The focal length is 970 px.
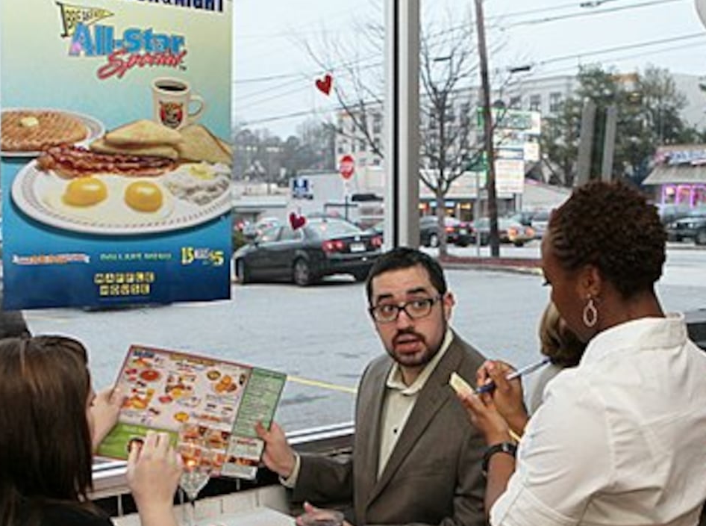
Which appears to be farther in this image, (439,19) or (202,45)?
(439,19)

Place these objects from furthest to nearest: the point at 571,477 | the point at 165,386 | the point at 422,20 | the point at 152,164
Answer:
the point at 422,20
the point at 152,164
the point at 165,386
the point at 571,477

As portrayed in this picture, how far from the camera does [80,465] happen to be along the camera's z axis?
1.67 meters

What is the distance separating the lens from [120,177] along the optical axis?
282cm

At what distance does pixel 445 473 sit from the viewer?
7.83 feet

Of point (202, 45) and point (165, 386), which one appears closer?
point (165, 386)

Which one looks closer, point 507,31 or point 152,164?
point 152,164

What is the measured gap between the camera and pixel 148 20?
2811 millimetres

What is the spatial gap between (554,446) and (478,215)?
95.2 inches

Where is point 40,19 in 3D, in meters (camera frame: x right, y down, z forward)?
(-0.83, -0.65, 2.65)

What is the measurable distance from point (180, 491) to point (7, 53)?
1258 mm

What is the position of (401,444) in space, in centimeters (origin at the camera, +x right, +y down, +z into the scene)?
(12, 46, 243)

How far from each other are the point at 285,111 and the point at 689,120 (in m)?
2.43

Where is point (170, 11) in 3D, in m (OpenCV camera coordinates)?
(-0.53, -0.73, 2.86)

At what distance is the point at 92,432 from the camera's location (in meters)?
1.79

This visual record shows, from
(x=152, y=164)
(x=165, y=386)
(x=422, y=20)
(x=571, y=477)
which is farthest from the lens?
(x=422, y=20)

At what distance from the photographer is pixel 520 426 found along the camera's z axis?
186 centimetres

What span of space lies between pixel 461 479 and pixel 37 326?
124cm

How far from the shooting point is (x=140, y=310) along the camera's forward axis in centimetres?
290

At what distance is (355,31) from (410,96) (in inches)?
11.4

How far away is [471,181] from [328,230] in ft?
2.30

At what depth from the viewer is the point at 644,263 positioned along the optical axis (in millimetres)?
1564

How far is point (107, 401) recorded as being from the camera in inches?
84.4
